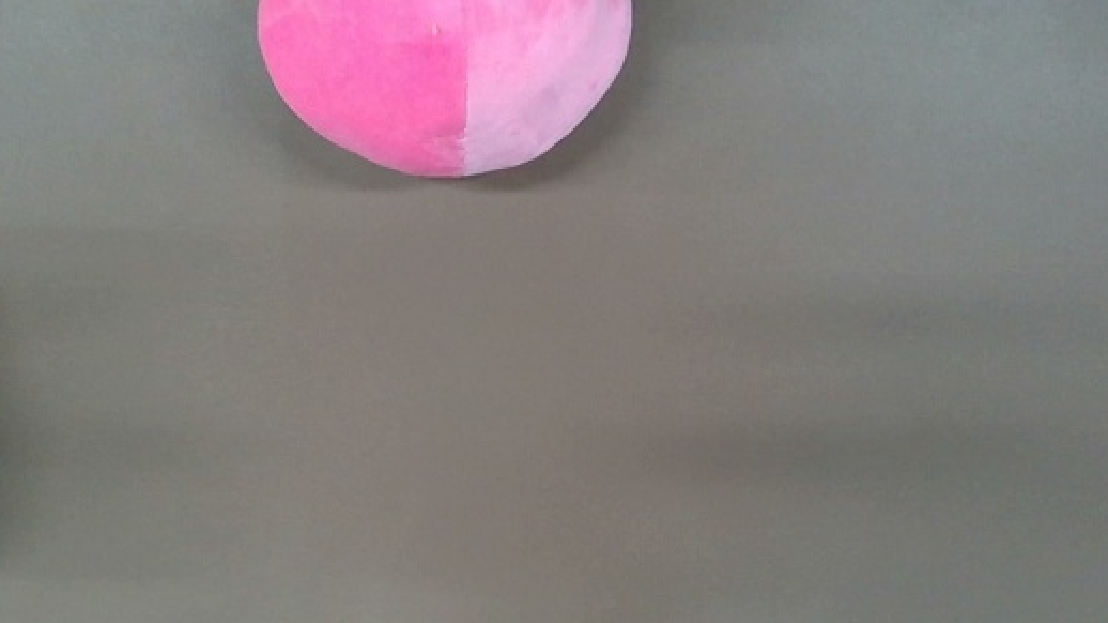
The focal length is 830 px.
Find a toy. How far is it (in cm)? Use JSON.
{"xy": [445, 9], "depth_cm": 37.1}
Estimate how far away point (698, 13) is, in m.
0.484
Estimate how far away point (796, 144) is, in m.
0.506
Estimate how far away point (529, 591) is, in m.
0.608
